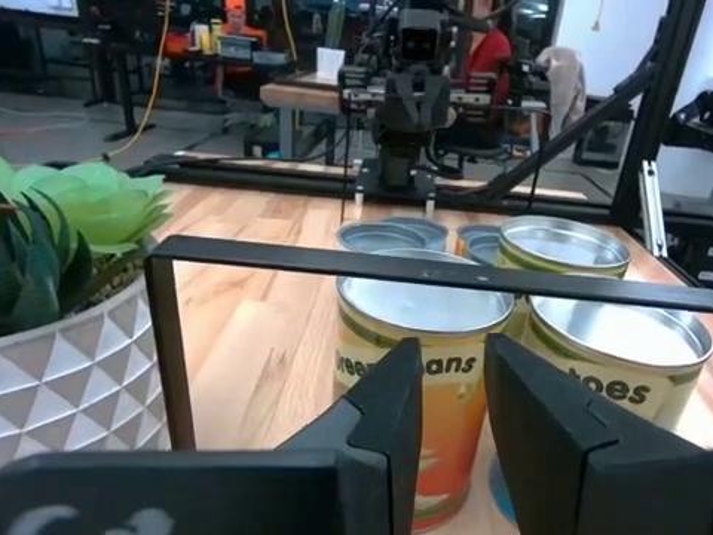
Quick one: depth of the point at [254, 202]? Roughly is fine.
72 centimetres

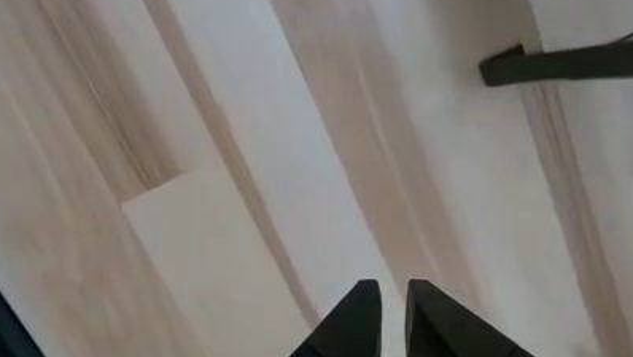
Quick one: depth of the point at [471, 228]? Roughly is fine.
24 centimetres

